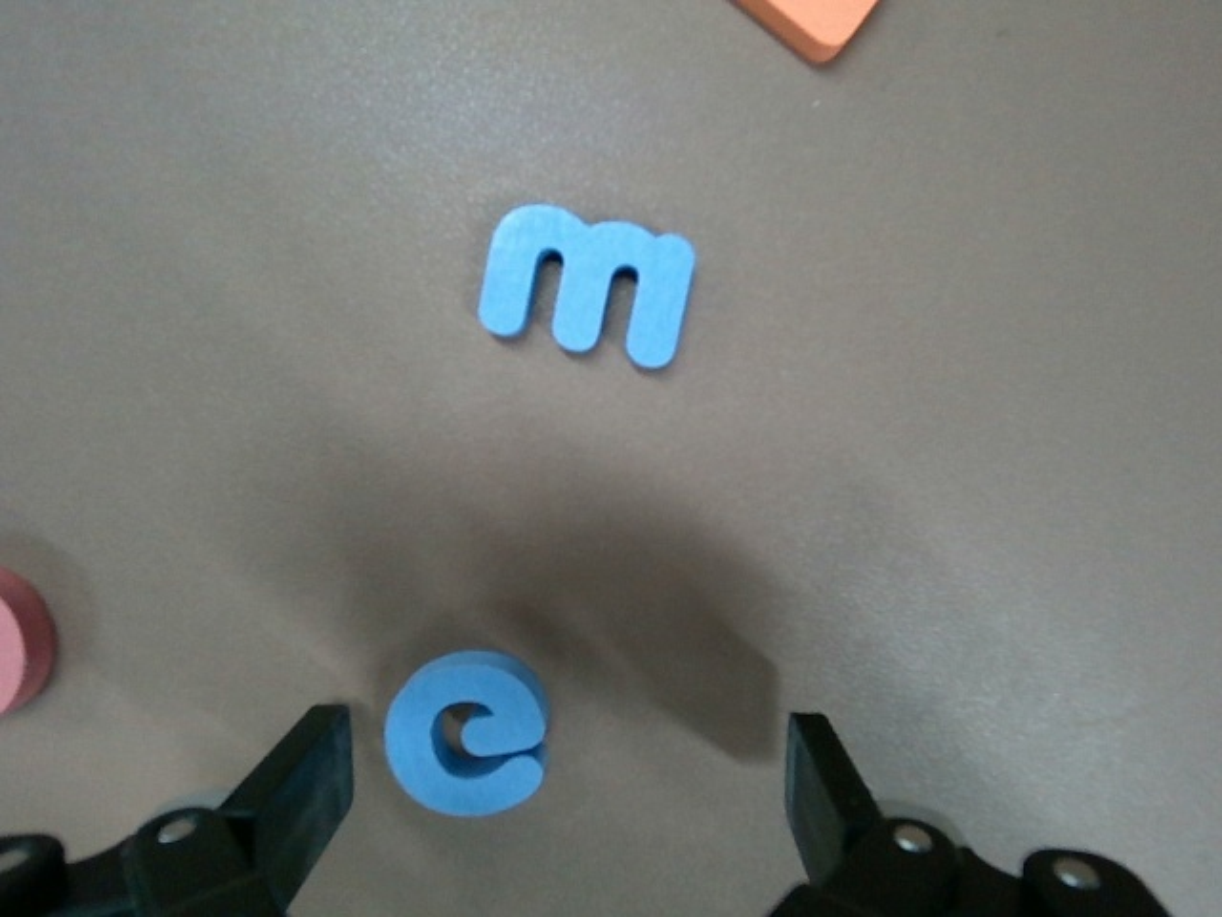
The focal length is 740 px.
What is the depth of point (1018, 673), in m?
0.155
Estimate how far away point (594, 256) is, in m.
0.133
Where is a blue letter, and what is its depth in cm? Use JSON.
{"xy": [596, 253], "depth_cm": 13.3}
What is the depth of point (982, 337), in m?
0.146
